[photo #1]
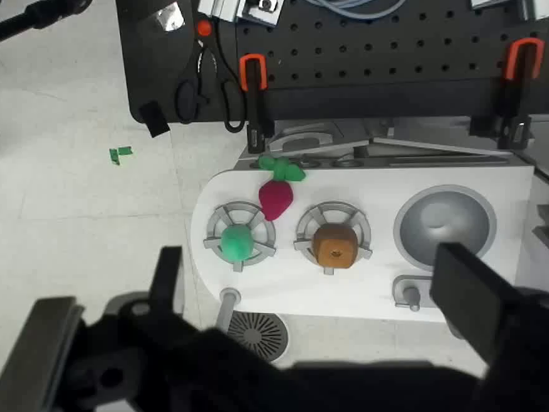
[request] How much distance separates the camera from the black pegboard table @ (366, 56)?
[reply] Approx. 76 centimetres
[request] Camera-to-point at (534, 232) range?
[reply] Approx. 77 centimetres
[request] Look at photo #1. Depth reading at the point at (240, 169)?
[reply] Approx. 86 centimetres
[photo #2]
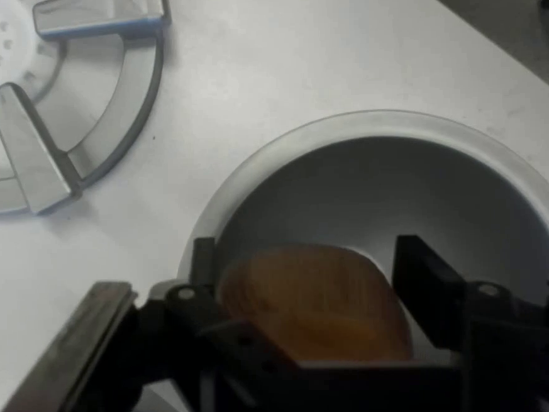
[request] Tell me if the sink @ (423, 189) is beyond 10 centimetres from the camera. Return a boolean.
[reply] True
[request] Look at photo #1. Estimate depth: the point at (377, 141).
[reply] Approx. 89 centimetres
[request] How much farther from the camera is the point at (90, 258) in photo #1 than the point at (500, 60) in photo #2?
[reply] 136 centimetres
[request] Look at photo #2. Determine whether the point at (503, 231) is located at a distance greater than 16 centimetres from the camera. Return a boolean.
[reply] True
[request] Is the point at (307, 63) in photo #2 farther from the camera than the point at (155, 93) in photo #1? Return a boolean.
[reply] False
